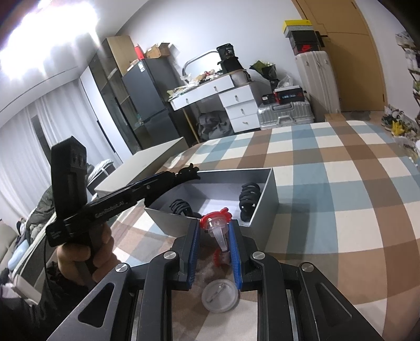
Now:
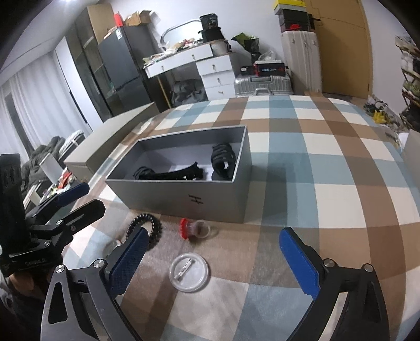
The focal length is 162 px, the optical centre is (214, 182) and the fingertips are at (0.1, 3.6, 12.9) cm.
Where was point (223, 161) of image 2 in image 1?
[250, 202]
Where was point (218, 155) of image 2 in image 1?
[246, 195]
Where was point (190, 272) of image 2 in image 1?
[221, 295]
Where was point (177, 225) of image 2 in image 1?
[211, 255]
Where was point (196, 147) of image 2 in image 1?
[227, 184]
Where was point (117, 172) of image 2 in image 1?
[155, 203]
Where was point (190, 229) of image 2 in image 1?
[222, 258]
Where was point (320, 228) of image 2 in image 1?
[339, 252]
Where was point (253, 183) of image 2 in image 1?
[278, 215]
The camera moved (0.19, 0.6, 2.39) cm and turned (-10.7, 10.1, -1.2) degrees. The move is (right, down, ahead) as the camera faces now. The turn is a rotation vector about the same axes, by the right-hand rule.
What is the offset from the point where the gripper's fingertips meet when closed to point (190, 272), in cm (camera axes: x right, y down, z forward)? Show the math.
Same point in image 1: (221, 295)
Lens distortion: too large to triangulate
Depth ≈ 14.1 cm
Right of the camera ≈ -2.4 cm
Down from the camera ≈ 8.9 cm
Offset = (right, down, depth) - fingertips = (-2.4, 8.9, 14.1) - (0.1, 3.6, 12.9) = (-2.5, 5.3, 1.2) cm
Between the fingers? no
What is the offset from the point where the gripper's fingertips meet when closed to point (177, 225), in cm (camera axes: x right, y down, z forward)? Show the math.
Same point in image 1: (211, 255)
Lens distortion: small
With the camera's turn undone = (211, 255) rotated by (10.7, -10.1, 1.2) degrees = (182, 222)
Parallax in x = 182 - 177 = 5 px, too small to triangulate
Depth ≈ 18.8 cm
Right of the camera ≈ -4.5 cm
Down from the camera ≈ 5.3 cm
Offset = (right, down, depth) - fingertips = (-4.5, 5.3, 18.8) - (0.1, 3.6, 12.9) = (-4.6, 1.7, 5.9) cm
Between the fingers? no
